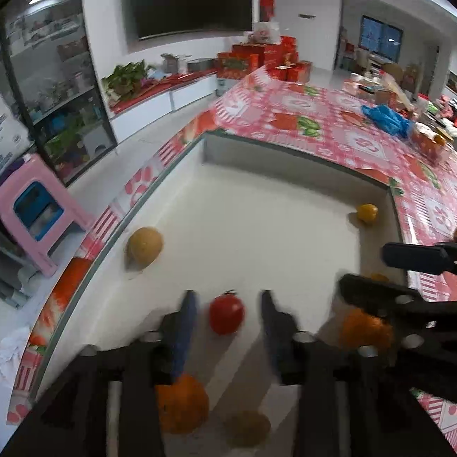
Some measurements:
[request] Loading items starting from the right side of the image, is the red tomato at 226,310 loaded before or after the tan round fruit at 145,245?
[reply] before
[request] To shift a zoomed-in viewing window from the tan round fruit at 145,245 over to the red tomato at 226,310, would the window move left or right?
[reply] right
